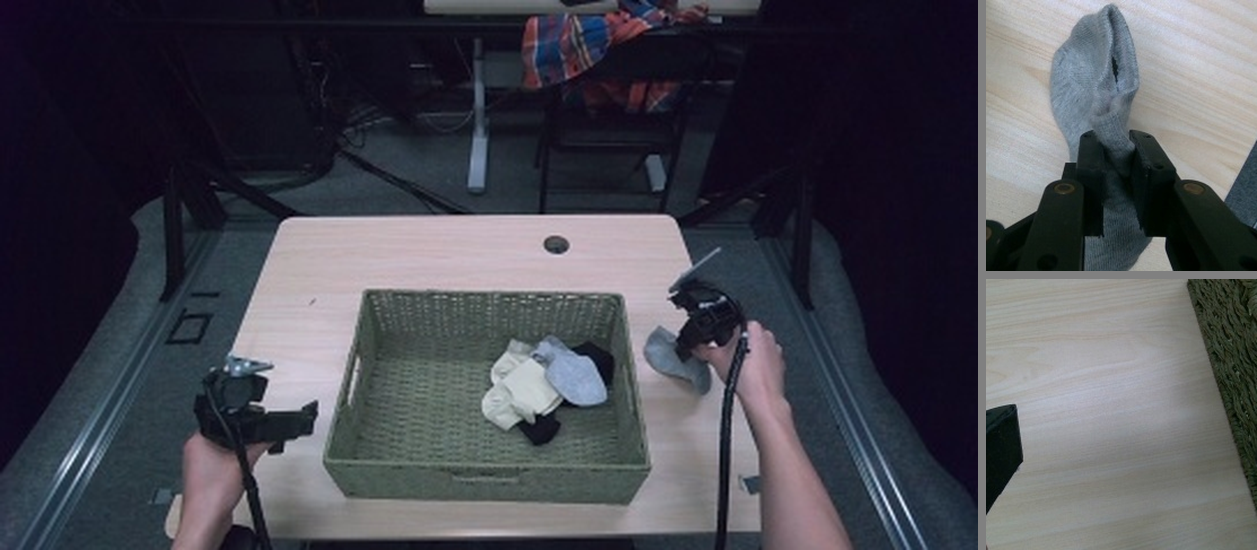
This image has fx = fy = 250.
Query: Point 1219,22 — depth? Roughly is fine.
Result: 0.15 m
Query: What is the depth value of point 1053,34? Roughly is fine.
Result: 0.14 m
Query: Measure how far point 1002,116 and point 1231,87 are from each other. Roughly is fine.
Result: 0.14 m
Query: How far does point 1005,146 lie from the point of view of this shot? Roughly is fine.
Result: 0.14 m
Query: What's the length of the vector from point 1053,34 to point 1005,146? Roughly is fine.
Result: 0.07 m
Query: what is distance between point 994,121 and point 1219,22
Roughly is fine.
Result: 0.14 m
